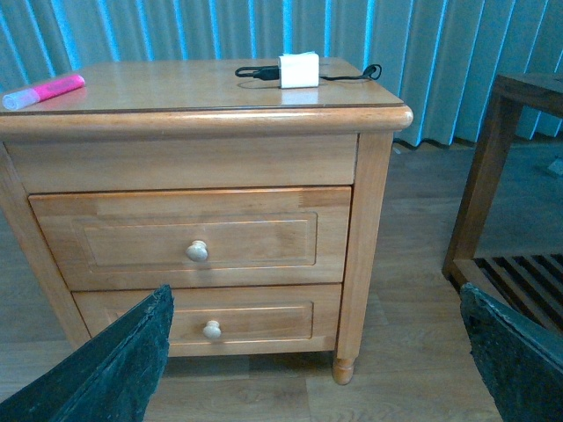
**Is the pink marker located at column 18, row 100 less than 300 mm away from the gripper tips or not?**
nope

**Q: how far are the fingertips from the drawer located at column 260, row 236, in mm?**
About 329 mm from the drawer located at column 260, row 236.

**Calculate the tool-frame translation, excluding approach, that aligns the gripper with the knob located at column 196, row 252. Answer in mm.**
It's 109 mm left and 173 mm down in the gripper's frame.

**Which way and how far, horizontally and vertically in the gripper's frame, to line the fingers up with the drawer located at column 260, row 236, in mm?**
Move 35 mm left and 167 mm down.

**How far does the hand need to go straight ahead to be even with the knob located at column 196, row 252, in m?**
Roughly 0.256 m ahead of the tips.

